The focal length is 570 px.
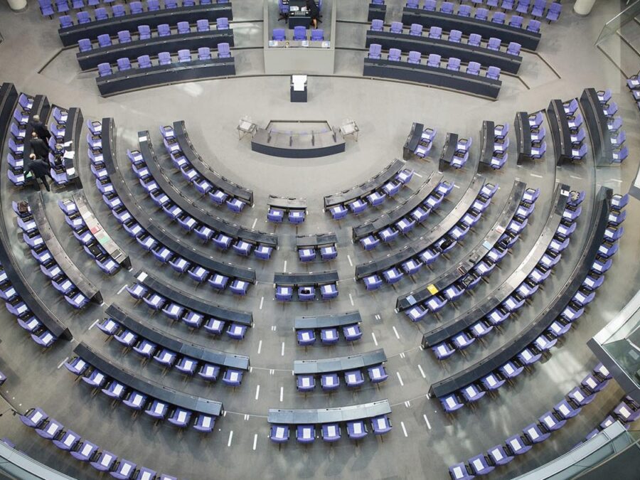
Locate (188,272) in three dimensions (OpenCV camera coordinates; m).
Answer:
(-4.36, 1.09, 18.69)

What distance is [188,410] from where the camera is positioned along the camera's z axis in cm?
1579

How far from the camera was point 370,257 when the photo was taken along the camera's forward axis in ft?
65.3

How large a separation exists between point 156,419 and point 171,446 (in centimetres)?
94

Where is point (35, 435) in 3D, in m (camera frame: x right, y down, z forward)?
(-7.99, 5.50, 15.67)

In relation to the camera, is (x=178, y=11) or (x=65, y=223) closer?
(x=65, y=223)

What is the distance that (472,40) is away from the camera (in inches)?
1019

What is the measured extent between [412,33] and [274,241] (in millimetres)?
12913

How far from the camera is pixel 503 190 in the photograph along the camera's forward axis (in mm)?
21520

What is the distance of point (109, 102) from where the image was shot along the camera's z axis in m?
23.7

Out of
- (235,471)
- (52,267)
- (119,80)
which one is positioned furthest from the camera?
(119,80)

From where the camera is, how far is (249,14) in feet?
89.7

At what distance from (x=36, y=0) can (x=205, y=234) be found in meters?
16.7

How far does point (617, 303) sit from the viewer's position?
1862cm

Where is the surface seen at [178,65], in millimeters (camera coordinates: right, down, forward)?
(-6195, -7602, 24528)

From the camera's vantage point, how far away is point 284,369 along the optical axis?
56.9 ft

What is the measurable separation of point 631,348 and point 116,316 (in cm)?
1425

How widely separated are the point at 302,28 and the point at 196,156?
7976 millimetres

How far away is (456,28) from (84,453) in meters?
23.0

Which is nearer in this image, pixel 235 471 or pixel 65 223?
pixel 235 471

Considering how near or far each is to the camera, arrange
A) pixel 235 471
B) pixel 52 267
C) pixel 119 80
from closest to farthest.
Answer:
pixel 235 471 < pixel 52 267 < pixel 119 80

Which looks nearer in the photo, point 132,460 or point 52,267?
point 132,460

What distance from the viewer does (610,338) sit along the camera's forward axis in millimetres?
14347
